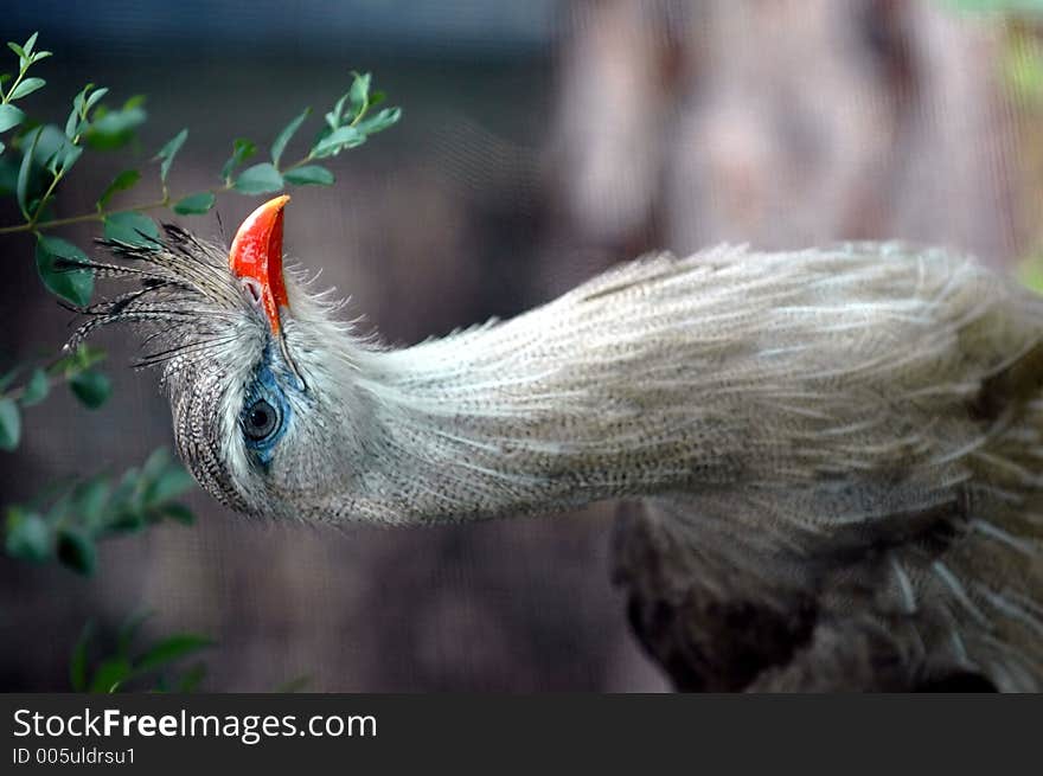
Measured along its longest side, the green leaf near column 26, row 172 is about 1.0 inches.
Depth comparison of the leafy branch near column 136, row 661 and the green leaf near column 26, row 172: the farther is the leafy branch.
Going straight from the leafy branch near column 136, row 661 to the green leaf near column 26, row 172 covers 7.1 inches.
